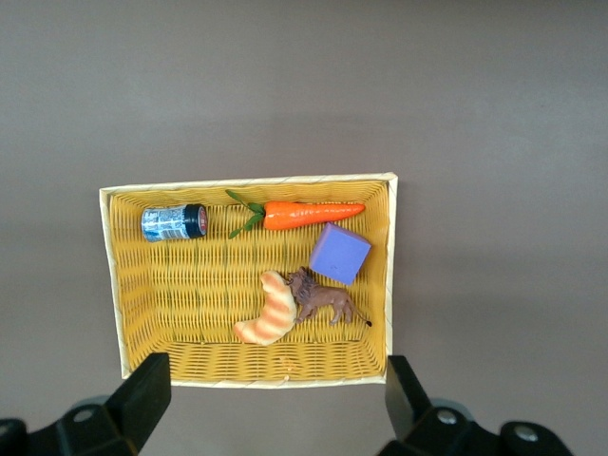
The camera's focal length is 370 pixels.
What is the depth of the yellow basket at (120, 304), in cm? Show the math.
True size ~ 38.2 cm
Opposite edges: (112, 291), (392, 277)
Size in the image = sqrt((392 - 112)**2 + (291 - 277)**2) = 280 px
Depth = focal length * true size / size in the image = 370 * 38.2 / 280 = 50.5 cm
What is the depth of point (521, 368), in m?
0.565
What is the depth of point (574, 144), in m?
0.514
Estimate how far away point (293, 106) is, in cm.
51.7
